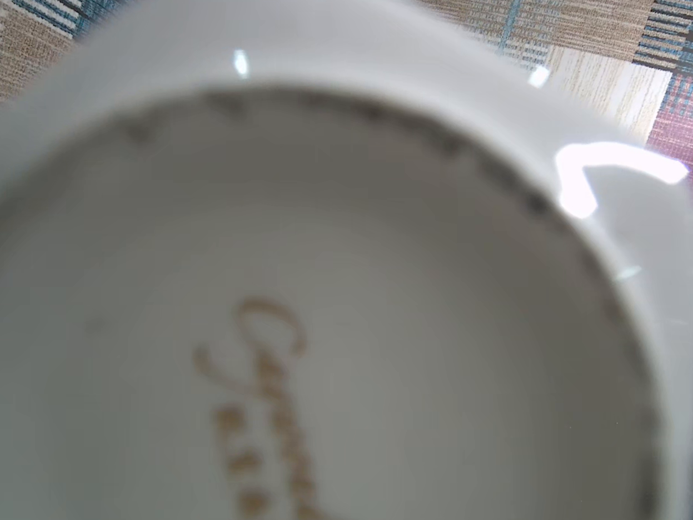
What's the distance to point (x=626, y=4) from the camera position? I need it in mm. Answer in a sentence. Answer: The camera is separated from point (x=626, y=4) by 612 millimeters.
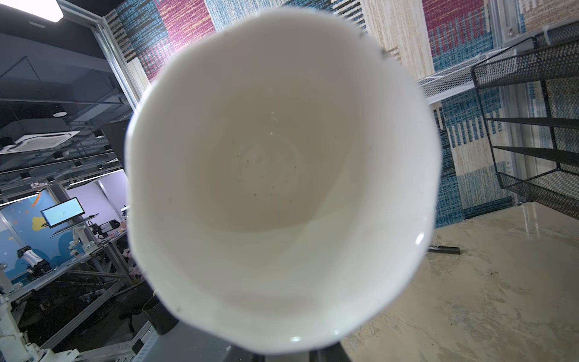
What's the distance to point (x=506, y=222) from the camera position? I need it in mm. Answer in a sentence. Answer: The camera is separated from point (x=506, y=222) by 525 millimeters.
